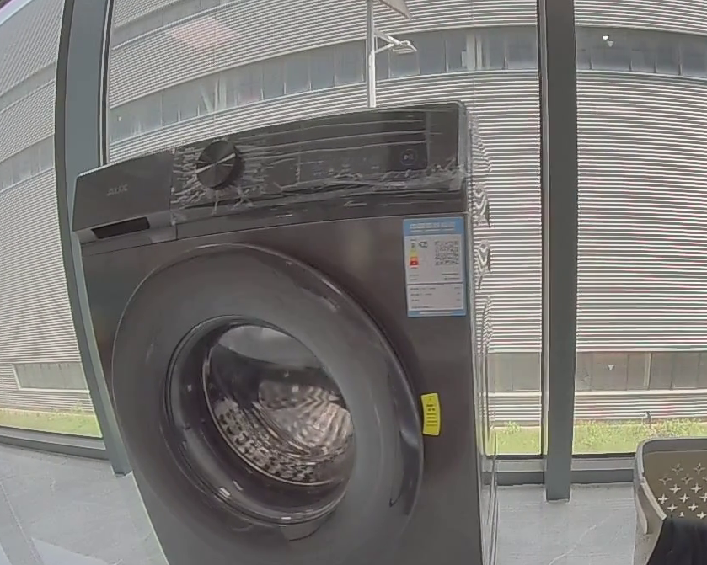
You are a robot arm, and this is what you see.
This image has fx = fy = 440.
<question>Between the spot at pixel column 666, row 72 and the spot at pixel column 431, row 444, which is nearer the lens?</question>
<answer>The spot at pixel column 431, row 444.</answer>
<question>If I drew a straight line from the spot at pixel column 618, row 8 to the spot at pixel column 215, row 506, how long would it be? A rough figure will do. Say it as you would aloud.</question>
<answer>One thousand three hundred forty-seven millimetres.</answer>
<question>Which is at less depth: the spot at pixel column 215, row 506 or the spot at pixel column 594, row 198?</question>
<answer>The spot at pixel column 215, row 506.</answer>
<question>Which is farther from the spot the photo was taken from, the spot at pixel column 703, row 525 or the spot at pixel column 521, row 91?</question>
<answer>The spot at pixel column 521, row 91.</answer>
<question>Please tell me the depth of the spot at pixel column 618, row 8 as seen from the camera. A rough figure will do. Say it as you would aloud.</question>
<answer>Eight hundred eighty-seven millimetres.</answer>
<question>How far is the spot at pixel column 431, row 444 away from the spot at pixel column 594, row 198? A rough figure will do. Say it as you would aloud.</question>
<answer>Seven hundred ninety-seven millimetres.</answer>
